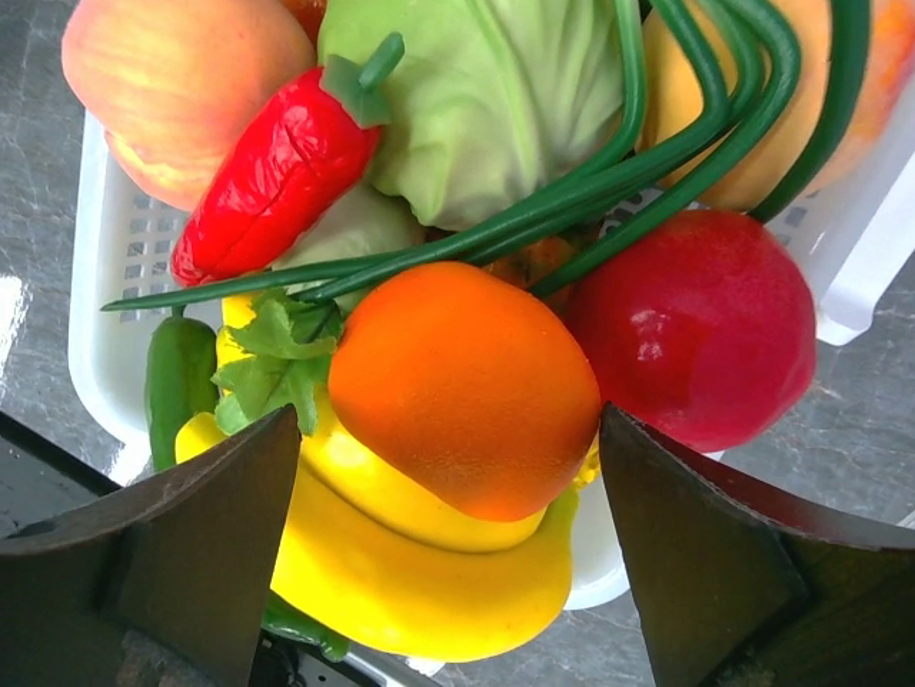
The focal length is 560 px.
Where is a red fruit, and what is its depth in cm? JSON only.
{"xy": [694, 325], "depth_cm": 14.6}
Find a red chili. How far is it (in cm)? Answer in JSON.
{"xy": [309, 143], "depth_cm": 14.1}
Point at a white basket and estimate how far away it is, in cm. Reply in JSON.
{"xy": [849, 235], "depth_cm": 18.2}
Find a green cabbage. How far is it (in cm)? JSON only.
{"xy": [503, 92], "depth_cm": 14.7}
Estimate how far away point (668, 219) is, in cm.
15.6
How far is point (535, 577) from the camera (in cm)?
19.9
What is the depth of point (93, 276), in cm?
22.5
